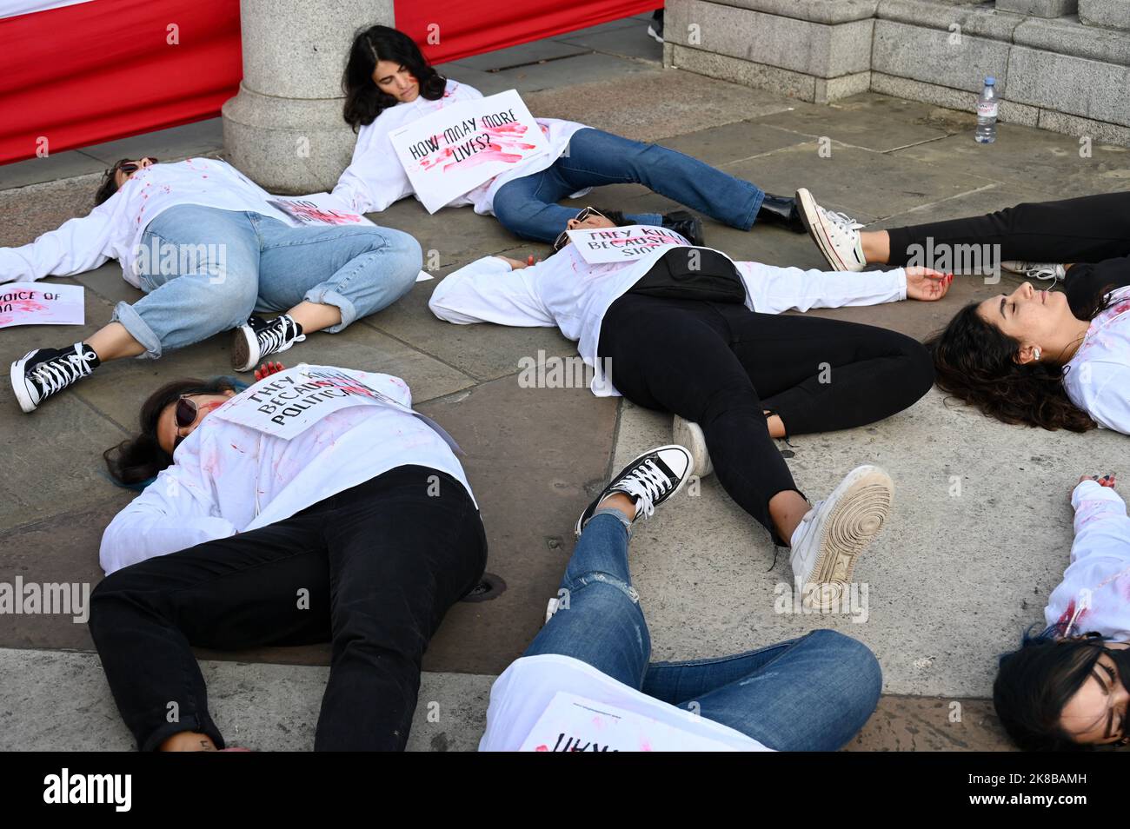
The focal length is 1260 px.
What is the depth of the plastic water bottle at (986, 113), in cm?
655.1
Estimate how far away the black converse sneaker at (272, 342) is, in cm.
433.2
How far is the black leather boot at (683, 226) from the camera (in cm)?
483.6
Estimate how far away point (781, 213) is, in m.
5.426
